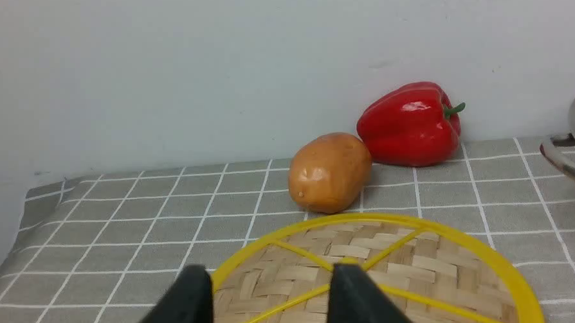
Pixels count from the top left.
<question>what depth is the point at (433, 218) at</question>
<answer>46.0 cm.</answer>
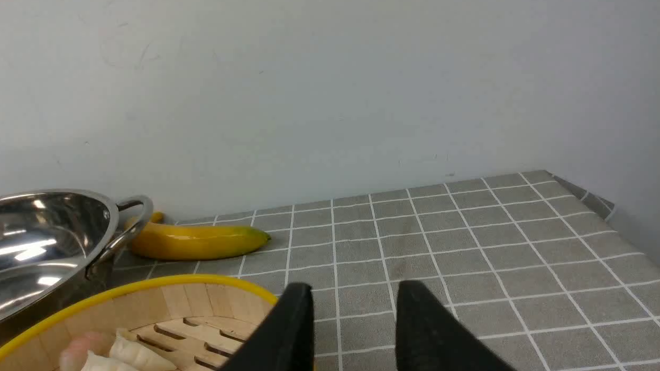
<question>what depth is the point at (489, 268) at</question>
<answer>43.8 cm.</answer>
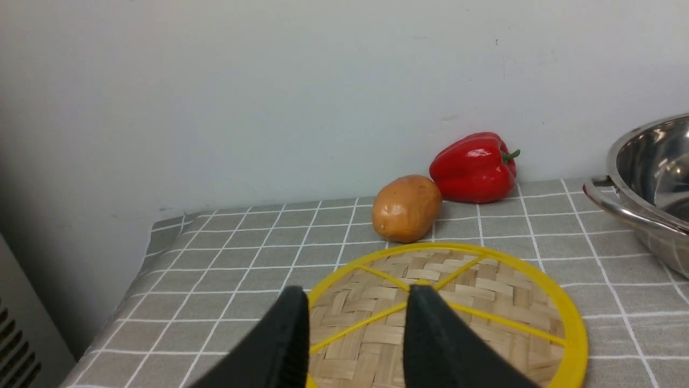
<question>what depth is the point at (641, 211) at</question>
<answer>35.8 cm.</answer>
